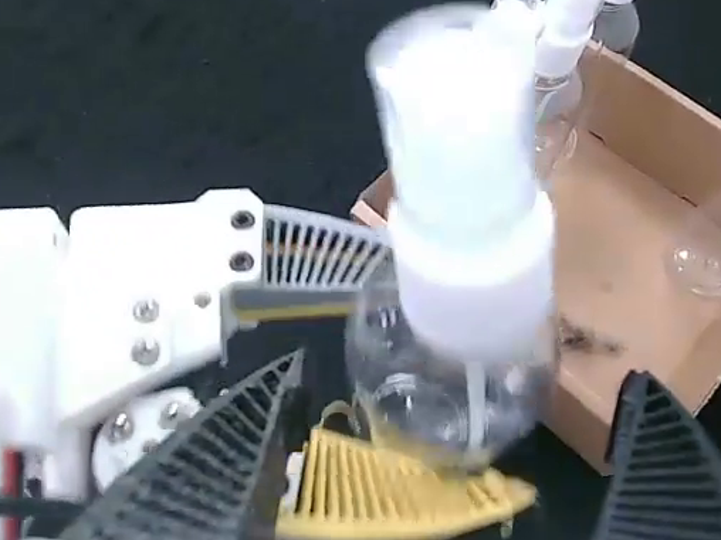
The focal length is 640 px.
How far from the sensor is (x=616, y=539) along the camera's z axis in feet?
0.26

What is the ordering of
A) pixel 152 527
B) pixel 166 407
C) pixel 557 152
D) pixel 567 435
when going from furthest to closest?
pixel 557 152 → pixel 567 435 → pixel 166 407 → pixel 152 527

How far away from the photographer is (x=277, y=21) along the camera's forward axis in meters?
0.37

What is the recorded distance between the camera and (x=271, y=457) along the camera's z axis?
0.10m

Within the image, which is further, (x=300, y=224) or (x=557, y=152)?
(x=557, y=152)

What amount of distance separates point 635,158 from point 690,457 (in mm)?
262

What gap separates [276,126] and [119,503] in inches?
10.88

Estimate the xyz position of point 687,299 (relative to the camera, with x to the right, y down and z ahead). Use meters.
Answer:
(0.152, 0.014, 0.300)

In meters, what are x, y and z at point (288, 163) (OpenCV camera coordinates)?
(-0.037, -0.055, 0.335)

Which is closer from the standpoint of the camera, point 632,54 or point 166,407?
point 166,407

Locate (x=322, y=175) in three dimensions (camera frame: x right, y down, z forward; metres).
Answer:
(-0.019, -0.049, 0.332)

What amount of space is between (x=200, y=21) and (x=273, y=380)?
313 millimetres

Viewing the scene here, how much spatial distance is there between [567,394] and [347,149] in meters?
0.17

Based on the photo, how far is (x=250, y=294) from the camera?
0.15 m

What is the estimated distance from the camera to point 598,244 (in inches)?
12.24

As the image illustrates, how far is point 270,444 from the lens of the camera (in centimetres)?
10.3

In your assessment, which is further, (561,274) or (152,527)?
(561,274)

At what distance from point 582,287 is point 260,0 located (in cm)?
24.3

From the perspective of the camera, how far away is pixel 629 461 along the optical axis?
0.293ft

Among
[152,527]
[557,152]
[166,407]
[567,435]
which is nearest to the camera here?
[152,527]

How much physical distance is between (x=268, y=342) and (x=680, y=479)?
0.756ft

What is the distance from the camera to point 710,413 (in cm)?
28.4

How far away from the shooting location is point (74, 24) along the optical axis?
37.3 cm
